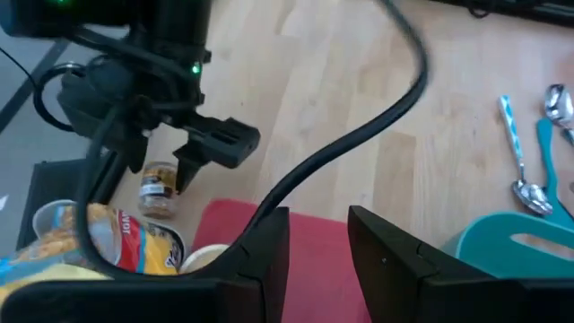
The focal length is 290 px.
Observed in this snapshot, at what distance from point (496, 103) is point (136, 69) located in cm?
46.6

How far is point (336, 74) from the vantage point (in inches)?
16.89

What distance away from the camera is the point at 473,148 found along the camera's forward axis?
0.390 meters

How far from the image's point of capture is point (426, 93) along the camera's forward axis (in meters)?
0.423

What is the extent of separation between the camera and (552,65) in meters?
0.457

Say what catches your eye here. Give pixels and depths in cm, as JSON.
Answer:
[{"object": "yellow label", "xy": [160, 255], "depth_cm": 19.7}]

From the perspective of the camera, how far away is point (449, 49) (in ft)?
1.509

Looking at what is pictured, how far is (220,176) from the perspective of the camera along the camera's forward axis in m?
0.358

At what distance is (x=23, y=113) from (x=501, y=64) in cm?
176.3

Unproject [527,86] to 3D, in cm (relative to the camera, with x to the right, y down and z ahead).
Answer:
(36.3, -11.9, 43.8)

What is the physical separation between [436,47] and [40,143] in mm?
1537

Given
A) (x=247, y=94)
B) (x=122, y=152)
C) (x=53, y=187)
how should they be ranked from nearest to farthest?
(x=122, y=152)
(x=247, y=94)
(x=53, y=187)

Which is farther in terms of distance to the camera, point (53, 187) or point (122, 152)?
point (53, 187)

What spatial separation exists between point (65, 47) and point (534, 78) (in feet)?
6.395

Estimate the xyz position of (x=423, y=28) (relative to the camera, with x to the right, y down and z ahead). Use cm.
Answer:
(22.2, -22.5, 47.6)

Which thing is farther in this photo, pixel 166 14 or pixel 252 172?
pixel 252 172

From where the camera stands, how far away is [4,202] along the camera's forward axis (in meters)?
1.142

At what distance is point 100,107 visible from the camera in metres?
0.207
